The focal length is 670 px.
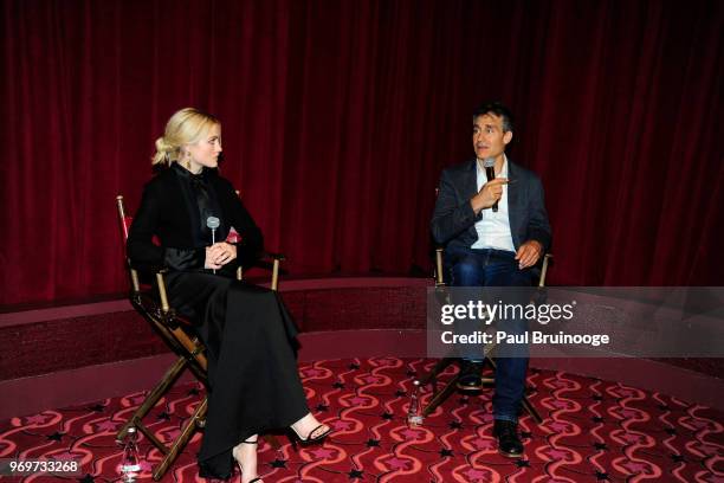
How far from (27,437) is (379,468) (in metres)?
1.57

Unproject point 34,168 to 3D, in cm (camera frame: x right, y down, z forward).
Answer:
(-162, -36, 329)

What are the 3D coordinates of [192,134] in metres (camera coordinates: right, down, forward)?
(-0.76, -0.48, 2.99)

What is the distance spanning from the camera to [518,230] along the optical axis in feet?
11.6

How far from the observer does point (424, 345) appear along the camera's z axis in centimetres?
435

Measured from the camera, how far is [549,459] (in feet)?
10.1

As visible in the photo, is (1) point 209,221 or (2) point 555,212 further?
(2) point 555,212

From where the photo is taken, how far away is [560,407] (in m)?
3.64

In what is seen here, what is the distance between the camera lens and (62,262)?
3.47 m

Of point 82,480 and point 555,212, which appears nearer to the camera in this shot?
point 82,480

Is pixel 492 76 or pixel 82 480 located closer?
pixel 82 480

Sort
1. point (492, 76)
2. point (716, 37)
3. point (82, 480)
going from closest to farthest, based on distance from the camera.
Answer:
1. point (82, 480)
2. point (716, 37)
3. point (492, 76)

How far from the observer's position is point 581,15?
14.5 feet

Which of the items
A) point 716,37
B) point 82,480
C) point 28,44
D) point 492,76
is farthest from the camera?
point 492,76

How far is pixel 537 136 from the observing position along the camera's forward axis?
4684 millimetres

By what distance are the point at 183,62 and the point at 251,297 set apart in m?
1.69

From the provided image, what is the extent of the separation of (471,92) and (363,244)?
1344mm

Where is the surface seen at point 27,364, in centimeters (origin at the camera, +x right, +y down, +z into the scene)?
(-160, 59, 318)

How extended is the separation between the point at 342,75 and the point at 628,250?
2205 mm

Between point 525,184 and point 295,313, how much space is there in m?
1.61

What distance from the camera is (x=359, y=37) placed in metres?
4.36

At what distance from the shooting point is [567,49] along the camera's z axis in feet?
14.7

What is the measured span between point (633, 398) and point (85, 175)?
10.7 feet
